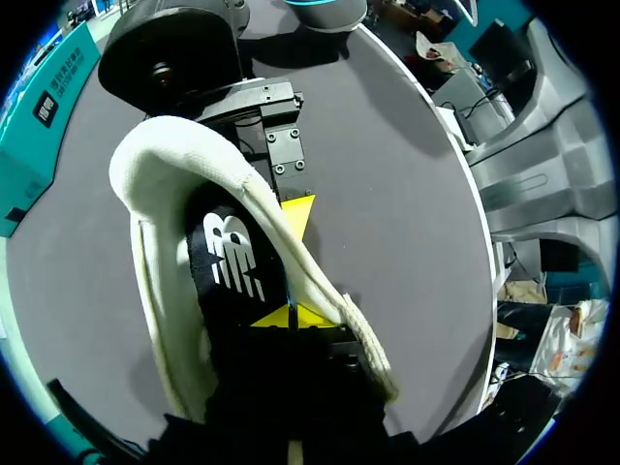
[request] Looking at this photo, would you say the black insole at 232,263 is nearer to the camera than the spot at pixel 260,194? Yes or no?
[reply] no
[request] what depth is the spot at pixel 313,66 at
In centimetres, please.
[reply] I'd estimate 21.2 cm.
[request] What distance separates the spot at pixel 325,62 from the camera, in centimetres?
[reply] The spot at pixel 325,62 sits about 21.8 cm away.
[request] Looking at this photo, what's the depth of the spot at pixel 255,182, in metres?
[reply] About 0.070 m.
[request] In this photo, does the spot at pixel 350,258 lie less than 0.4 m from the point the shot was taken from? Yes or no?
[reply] yes
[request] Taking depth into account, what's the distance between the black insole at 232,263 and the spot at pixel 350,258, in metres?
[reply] My estimate is 0.105 m.
